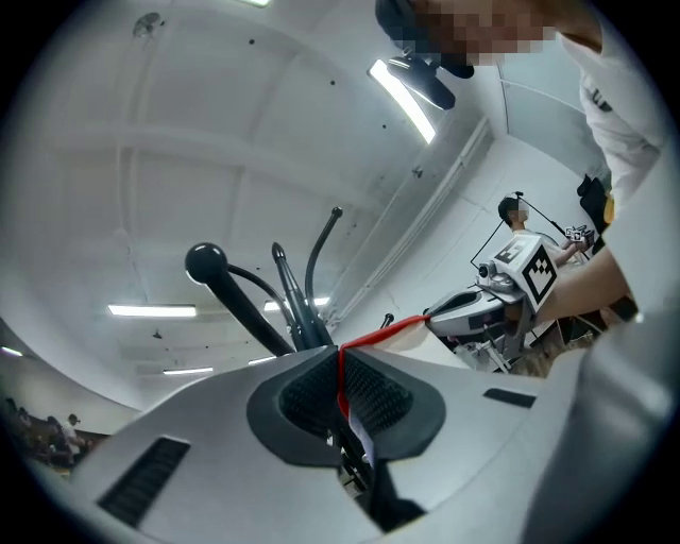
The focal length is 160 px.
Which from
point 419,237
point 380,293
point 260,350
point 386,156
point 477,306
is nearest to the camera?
point 477,306

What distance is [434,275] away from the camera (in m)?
2.723

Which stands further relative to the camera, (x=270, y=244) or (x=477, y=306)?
(x=270, y=244)

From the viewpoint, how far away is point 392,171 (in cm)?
272.2

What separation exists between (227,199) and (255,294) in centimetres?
190.5

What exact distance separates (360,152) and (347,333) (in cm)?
414.9

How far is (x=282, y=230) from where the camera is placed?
2.527 meters

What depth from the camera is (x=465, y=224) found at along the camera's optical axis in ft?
7.645

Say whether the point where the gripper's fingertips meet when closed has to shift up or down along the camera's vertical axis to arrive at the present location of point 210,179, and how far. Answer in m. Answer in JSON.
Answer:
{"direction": "up", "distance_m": 1.192}

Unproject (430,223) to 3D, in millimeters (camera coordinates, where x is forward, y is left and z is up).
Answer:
(2839, -1790, 927)

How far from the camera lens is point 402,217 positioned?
10.144 feet

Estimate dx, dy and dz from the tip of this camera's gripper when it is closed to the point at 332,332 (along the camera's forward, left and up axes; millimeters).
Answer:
(4537, 235, -1795)

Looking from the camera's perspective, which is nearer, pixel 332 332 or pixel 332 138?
pixel 332 138

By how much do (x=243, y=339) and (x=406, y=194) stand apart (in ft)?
16.562

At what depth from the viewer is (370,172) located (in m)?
2.571

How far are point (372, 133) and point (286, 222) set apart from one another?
2007 mm

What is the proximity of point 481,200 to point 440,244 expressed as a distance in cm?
110.5

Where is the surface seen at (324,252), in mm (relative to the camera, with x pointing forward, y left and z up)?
(3318, 313, 386)

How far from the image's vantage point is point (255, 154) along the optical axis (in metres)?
1.624

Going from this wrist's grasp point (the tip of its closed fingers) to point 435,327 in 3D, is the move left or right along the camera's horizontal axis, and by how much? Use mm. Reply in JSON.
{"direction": "right", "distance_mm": 113}

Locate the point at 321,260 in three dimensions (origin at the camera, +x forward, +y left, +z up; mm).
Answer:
(3434, 392, 215)

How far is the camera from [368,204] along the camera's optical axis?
3.037 meters

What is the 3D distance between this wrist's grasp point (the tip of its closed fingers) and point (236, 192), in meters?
2.439

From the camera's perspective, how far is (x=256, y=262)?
2.641 m

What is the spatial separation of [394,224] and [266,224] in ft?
8.101

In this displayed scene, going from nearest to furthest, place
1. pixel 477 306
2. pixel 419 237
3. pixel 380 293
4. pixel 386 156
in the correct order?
pixel 477 306 < pixel 386 156 < pixel 419 237 < pixel 380 293

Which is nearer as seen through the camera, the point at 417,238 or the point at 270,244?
the point at 270,244
